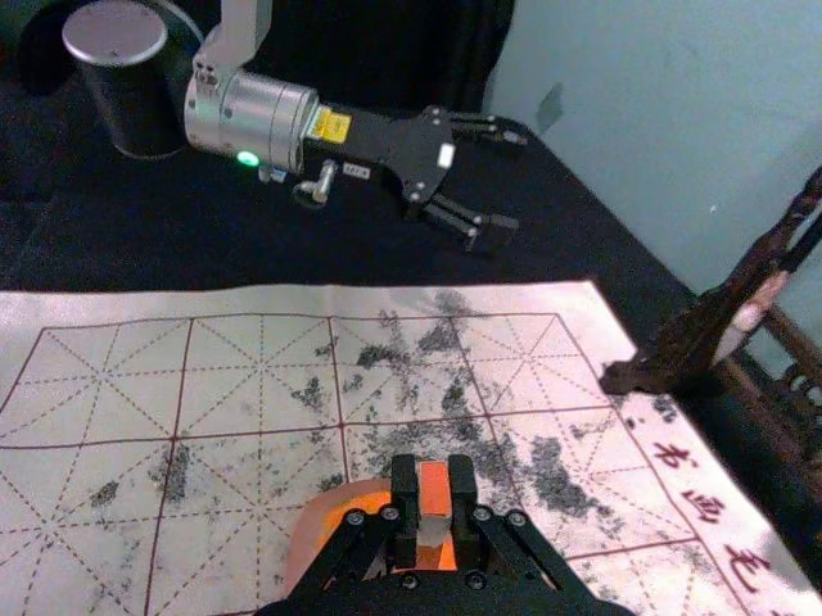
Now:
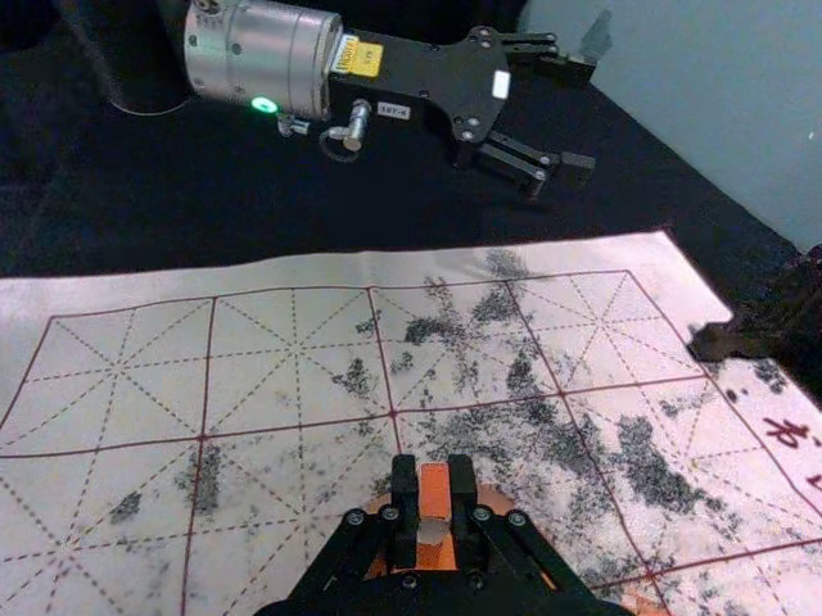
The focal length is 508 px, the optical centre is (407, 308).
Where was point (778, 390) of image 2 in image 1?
[669, 421]
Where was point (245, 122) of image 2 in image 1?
[229, 161]
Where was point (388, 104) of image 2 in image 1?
[352, 165]
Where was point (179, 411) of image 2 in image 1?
[155, 415]
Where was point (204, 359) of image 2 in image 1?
[180, 372]
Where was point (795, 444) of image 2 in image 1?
[676, 465]
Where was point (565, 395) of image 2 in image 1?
[490, 417]
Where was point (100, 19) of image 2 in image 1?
[116, 83]
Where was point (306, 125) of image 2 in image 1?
[283, 174]
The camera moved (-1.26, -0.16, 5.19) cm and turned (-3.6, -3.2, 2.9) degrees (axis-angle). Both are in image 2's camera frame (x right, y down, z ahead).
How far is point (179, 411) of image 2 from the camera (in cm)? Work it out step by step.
Match in image 1: (155, 415)
Lens distortion: small
With the camera's turn undone = (155, 415) rotated by (3.6, 3.2, -2.9) degrees = (197, 391)
Disparity in y = 391 - 411 = -20 px
Pixels from centre = 391 - 308 = 83 px
Depth = (focal length × move down - pixels from centre × move ahead) / disparity = (508 × (-0.16) - 83 × 5.19) / (-20) = (-81.28 - 430.77) / (-20) = -512.05 / (-20) = 25.6 cm
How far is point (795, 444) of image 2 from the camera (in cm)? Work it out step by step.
Match in image 1: (676, 465)
Lens distortion: small
With the camera's turn undone = (676, 465) rotated by (3.6, 3.2, -2.9) degrees = (716, 420)
Disparity in x = 716 - 795 = -79 px
Pixels from centre = 716 - 407 = 309 px
Depth = (focal length × move right - pixels from centre × move ahead) / disparity = (508 × (-1.26) - 309 × 5.19) / (-79) = (-640.08 - 1603.71) / (-79) = -2243.79 / (-79) = 28.4 cm
